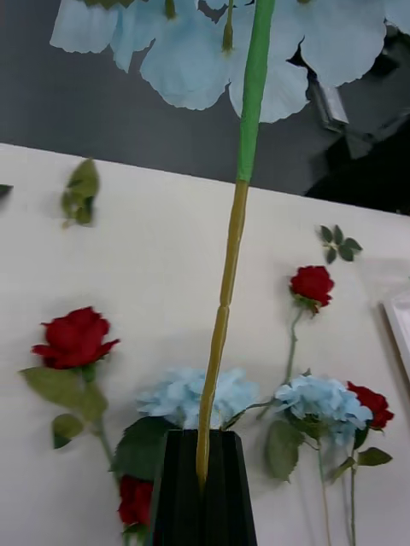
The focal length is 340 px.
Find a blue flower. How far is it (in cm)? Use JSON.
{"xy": [179, 397], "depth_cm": 38.9}
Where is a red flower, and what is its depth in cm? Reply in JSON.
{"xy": [379, 406], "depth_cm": 56.6}
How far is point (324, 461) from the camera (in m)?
0.56
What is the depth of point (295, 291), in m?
0.64
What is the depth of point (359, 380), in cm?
66.9
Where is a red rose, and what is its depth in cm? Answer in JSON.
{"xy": [76, 338], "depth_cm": 37.1}
